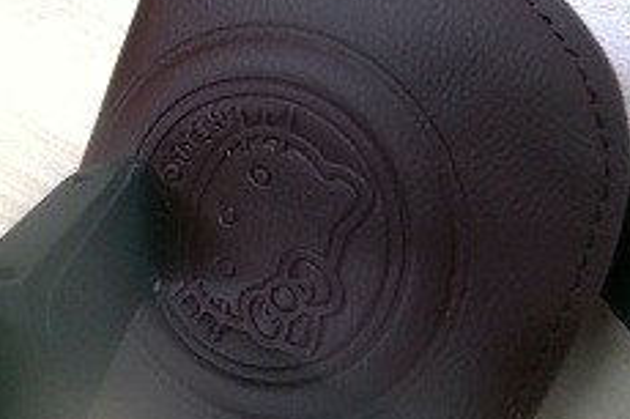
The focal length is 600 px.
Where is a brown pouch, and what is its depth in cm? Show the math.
Pixel: (365, 108)
Opposite edges: (162, 182), (628, 182)
Span in the image = 628 - 162 = 466 px
True span ≈ 6.9 cm
Distance = focal length × true span / span in the image = 600 × 6.9 / 466 = 8.9 cm
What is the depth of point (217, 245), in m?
0.097
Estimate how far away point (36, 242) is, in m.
0.071
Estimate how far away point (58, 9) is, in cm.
13.5
